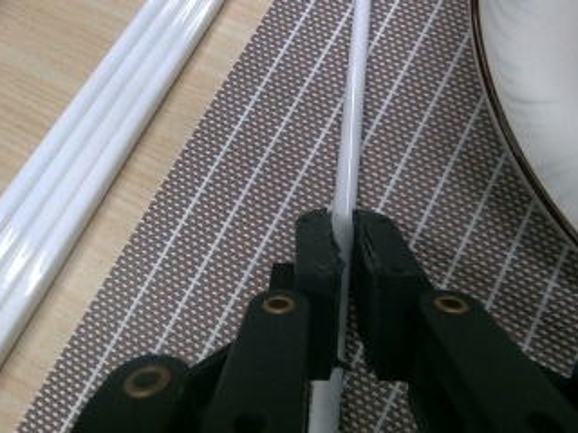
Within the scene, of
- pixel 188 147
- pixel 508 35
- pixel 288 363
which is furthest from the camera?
pixel 188 147

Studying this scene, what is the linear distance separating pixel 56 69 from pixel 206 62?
0.053 m

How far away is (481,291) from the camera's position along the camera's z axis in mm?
105

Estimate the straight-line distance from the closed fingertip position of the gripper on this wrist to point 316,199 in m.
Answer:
0.013

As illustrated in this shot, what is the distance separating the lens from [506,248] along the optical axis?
10.7 centimetres

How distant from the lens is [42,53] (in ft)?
0.459

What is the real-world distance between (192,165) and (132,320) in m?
0.049

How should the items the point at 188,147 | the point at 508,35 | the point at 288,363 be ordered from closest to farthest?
the point at 288,363
the point at 508,35
the point at 188,147

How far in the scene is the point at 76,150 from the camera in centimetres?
12.7

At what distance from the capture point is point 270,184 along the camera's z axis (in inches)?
4.69

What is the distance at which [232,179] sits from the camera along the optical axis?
121 mm

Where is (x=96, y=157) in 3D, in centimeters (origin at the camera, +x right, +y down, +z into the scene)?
(-6.0, -1.8, 12.5)

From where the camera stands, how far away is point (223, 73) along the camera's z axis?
0.130 metres

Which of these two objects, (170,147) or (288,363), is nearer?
(288,363)

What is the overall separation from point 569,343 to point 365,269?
0.066 metres

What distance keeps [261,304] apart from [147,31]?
0.109 metres

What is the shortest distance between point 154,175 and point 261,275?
0.047m

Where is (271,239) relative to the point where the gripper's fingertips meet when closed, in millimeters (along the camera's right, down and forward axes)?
(-19, 0, 4)

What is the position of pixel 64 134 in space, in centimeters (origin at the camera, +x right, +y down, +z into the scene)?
(-7.2, -2.6, 12.9)

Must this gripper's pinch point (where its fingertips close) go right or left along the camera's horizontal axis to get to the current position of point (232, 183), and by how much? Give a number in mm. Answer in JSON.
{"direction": "left", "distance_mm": 31}

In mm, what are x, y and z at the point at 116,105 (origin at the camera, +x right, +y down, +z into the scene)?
(-55, -36, 129)

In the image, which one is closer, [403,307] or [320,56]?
[403,307]

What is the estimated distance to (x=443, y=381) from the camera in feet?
0.191

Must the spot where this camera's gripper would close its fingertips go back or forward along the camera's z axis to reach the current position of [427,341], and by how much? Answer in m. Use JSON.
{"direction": "back", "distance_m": 0.047}

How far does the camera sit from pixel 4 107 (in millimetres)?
137

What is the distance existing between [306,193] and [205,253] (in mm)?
35

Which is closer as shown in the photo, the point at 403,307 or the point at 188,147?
the point at 403,307
